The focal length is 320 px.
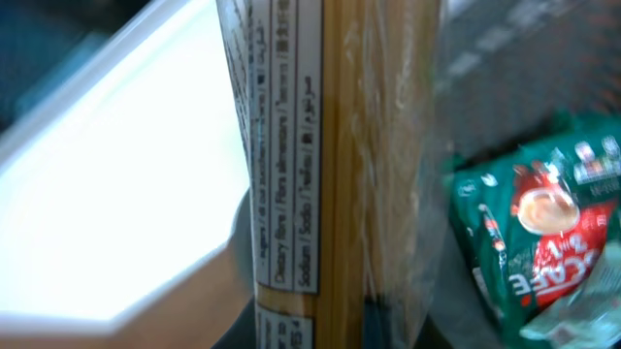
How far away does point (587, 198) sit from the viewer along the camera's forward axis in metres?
0.32

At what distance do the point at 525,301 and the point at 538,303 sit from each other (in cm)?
1.2

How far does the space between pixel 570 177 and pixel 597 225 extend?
53 mm

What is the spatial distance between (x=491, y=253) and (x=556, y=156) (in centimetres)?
12.2

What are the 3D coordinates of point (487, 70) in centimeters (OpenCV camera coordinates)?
(20.2, -12.1, 36.1)

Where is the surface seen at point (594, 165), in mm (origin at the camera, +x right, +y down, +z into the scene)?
(289, -10, 320)

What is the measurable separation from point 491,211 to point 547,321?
0.409 feet

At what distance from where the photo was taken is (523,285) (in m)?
0.33

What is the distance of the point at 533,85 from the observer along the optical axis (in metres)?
0.36

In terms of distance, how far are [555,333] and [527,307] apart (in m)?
0.03

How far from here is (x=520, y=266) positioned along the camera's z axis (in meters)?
0.33

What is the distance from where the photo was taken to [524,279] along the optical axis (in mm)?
328

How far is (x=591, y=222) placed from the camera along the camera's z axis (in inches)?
12.42

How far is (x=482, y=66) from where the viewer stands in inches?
14.19

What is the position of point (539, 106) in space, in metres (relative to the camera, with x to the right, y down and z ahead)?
(0.266, -0.081, 0.366)

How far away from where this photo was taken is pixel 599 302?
30.3cm

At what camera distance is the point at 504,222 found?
13.07 inches

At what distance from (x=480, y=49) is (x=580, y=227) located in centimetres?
21.6
